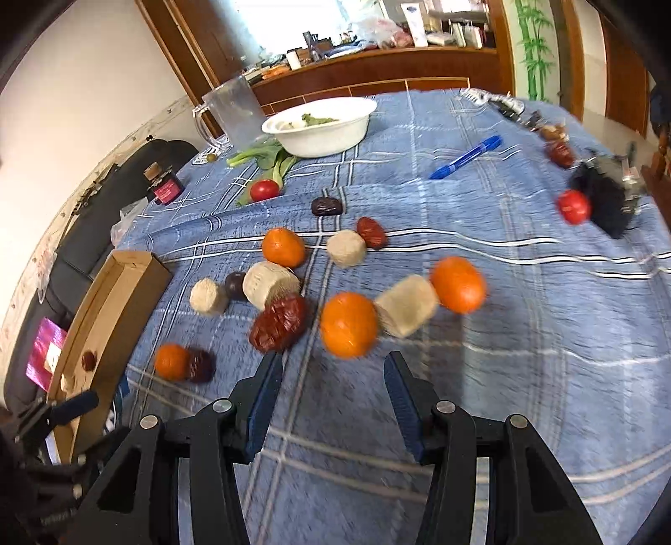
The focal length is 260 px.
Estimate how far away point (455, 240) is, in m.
0.17
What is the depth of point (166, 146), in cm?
101.1
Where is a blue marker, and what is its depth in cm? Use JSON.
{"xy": [492, 142], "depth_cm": 21.9}
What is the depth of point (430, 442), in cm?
6.3
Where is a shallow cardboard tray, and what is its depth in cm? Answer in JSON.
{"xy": [122, 297], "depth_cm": 28.6}
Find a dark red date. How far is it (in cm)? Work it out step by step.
Position in the image: (280, 324)
Edge pixels: (257, 350), (304, 299)
Size in pixels = sqrt((304 - 257)^2 + (350 - 299)^2) = 69 px
Real size ≈ 4.3 cm
Distance = focal length * real size / size in pixels = 260 * 4.3 / 69 = 16.2 cm
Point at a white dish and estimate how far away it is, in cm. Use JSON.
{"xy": [329, 138], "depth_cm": 26.5}
